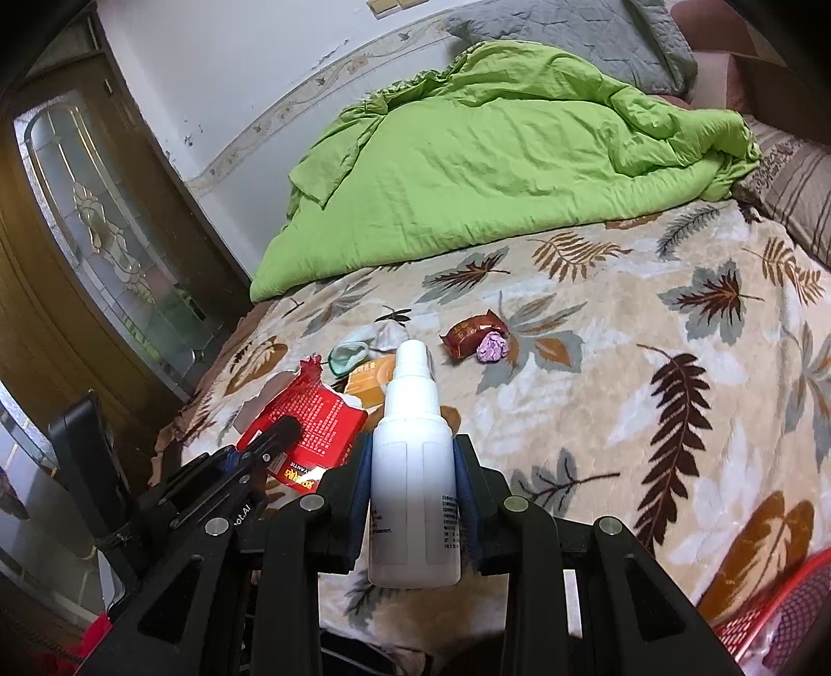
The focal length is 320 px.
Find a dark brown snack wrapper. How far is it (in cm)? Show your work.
Location: (463, 339)
Edge pixels: (447, 348), (500, 319)
Size in the image = sqrt((500 - 447)^2 + (348 - 319)^2) = 60 px
Physical size: about 6.8 cm
Depth = focal length * physical size / size in the image = 320 * 6.8 / 60 = 36.3 cm
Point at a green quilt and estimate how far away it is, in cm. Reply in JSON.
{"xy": [520, 139], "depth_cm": 50.3}
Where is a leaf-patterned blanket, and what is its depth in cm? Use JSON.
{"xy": [659, 390], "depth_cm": 20.7}
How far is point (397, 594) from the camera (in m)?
0.194
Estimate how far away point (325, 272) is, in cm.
68.4
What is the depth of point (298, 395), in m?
0.214
